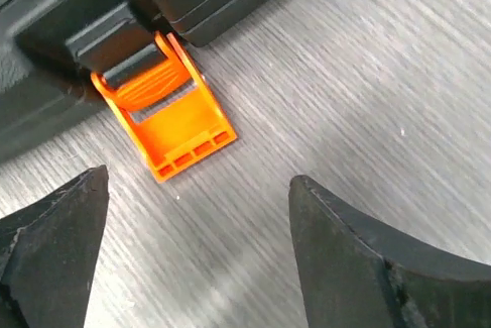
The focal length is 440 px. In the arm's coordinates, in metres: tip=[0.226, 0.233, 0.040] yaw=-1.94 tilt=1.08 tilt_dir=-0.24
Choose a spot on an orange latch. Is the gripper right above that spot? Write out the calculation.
Orange latch: pixel (186, 131)
Going straight down, the gripper lands at: (214, 187)
Gap right in the image ≈ -0.010 m
Gap up in the image ≈ 0.022 m
Image right, in the arm's axes = (cos(yaw), sin(yaw)) = (cos(-1.94), sin(-1.94)) = (-0.361, -0.933)
Image up, in the arm's axes = (-sin(yaw), cos(yaw)) = (0.933, -0.361)
Move = gap right × image right + gap up × image up = -0.010 × (-0.361, -0.933) + 0.022 × (0.933, -0.361) = (0.024, 0.001) m
Goal = tip + move = (0.226, 0.233) + (0.024, 0.001) = (0.250, 0.234) m
Length of the move = √(0.024² + 0.001²) = 0.024 m
Lined up (within 0.02 m)? 0.024 ≥ 0.02, so no
